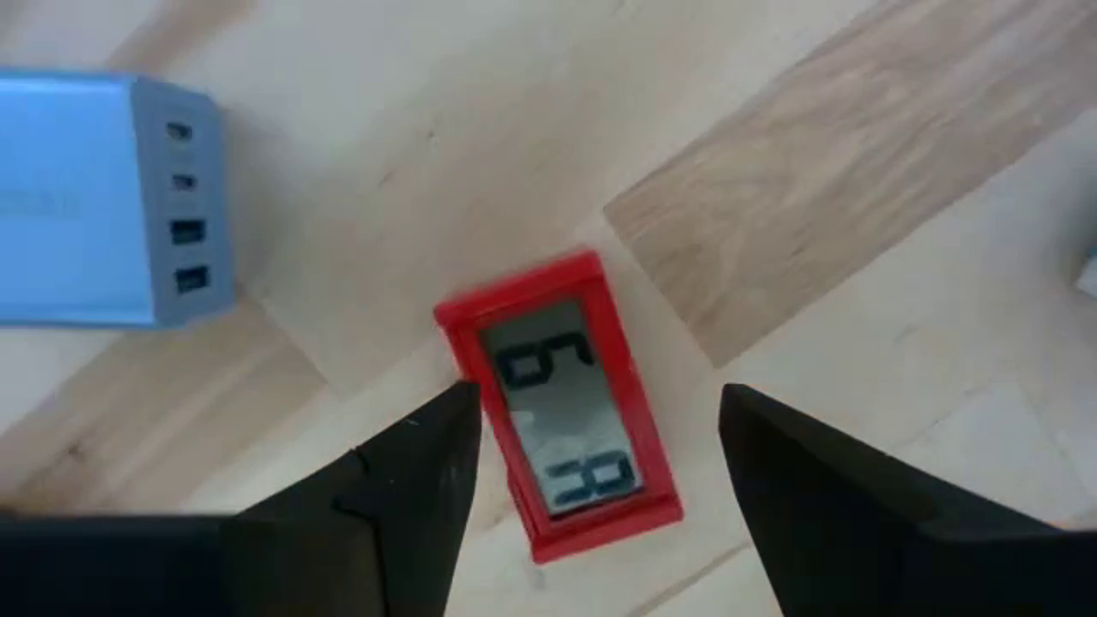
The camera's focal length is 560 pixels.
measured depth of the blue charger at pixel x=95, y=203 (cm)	9.2
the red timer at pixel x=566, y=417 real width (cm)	3.3
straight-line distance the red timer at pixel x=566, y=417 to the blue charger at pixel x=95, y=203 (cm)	9.2
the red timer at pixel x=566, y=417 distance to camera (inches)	4.6
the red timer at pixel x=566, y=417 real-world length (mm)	61
